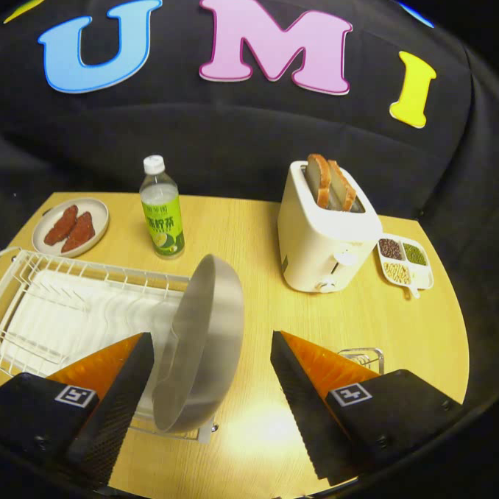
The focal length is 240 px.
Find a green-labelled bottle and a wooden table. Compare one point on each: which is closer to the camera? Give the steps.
Green-labelled bottle: at (161, 208), depth ≈ 35.2 cm
Wooden table: at (248, 227), depth ≈ 50.9 cm
Depths: 35.2 < 50.9
Answer: green-labelled bottle
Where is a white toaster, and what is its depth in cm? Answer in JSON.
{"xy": [324, 245], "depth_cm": 29.8}
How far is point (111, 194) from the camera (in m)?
0.61
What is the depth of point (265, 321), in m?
0.35
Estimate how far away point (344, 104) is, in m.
0.44
